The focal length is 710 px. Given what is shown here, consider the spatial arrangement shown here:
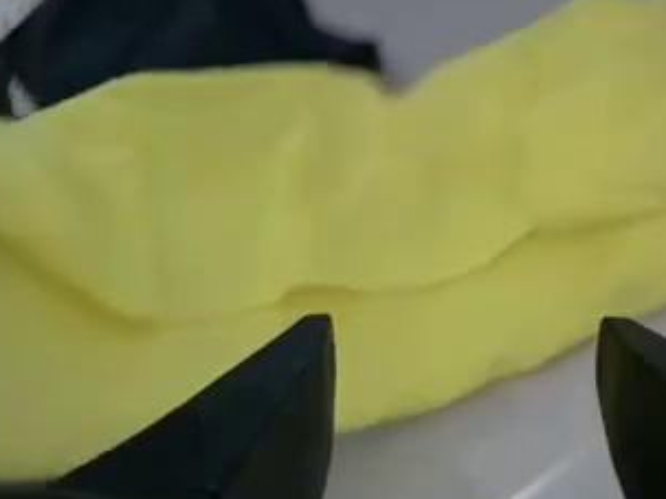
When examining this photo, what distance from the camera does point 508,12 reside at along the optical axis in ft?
1.306

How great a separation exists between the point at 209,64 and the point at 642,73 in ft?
0.704

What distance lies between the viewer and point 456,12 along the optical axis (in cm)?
41.3

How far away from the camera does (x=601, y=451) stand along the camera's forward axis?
0.999 feet

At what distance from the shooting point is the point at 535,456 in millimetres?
316

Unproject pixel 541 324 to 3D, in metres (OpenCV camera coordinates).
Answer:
(0.094, 0.034, 0.316)

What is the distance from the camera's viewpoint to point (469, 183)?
0.332 m

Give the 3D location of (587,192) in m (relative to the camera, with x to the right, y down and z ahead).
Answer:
(0.114, -0.025, 0.308)

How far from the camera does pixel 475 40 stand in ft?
1.316

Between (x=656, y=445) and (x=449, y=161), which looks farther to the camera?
(x=449, y=161)

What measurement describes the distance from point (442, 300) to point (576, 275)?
0.062 meters

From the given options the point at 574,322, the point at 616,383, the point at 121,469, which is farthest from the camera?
the point at 574,322

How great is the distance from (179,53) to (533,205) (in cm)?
19.9

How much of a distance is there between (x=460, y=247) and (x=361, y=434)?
104mm

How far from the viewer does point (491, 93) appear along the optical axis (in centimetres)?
34.0

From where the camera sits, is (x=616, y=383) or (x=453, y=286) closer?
(x=616, y=383)

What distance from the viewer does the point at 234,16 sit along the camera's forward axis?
1.246 ft

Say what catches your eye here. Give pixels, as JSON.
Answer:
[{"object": "yellow cloth", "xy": [354, 214]}]
